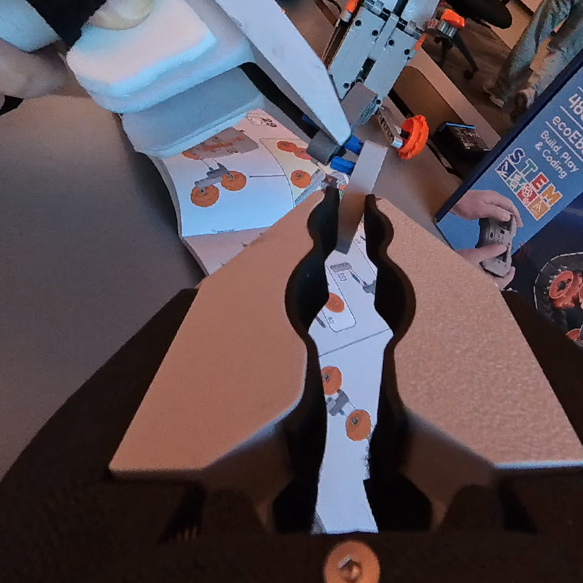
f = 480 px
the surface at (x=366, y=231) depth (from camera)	13 cm
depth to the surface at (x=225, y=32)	14 cm
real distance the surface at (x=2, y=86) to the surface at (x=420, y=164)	33 cm
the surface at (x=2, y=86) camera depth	17 cm
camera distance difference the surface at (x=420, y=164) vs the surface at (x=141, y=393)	34 cm
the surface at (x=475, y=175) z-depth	33 cm
